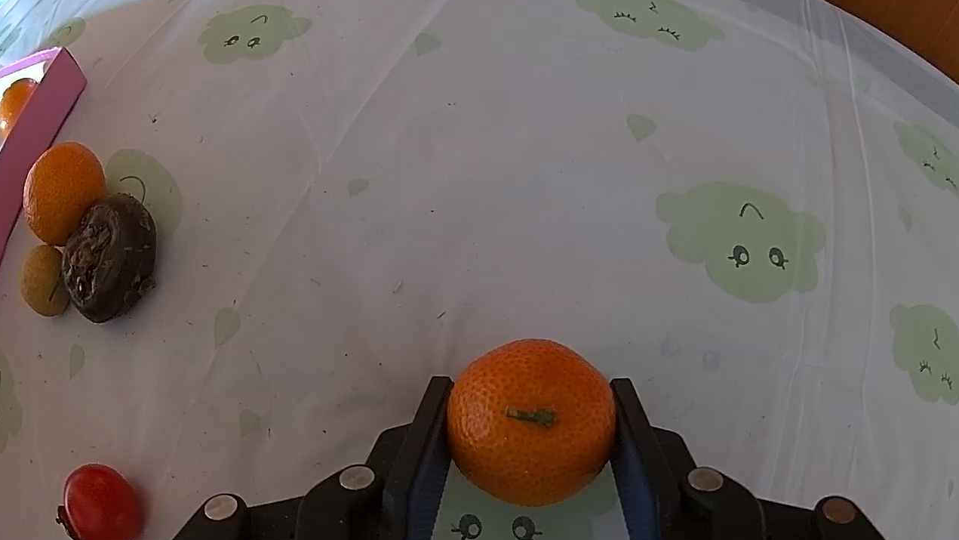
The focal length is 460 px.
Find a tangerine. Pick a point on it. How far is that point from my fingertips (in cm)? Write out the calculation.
Where the fingertips would meet: at (534, 394), depth ≈ 12.9 cm
Tangerine: at (529, 408), depth ≈ 9.4 cm
Forward = object depth - fingertip depth = 9.4 - 12.9 = -3.5 cm
Right of the fingertips ≈ -0.1 cm
Down from the fingertips ≈ -0.7 cm
Total distance = √(forward² + right² + down²) = √((-3.5)² + (-0.1)² + (-0.7)²) = 3.6 cm
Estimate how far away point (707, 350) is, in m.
0.13
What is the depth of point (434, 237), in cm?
13.9
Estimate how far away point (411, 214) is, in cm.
14.1
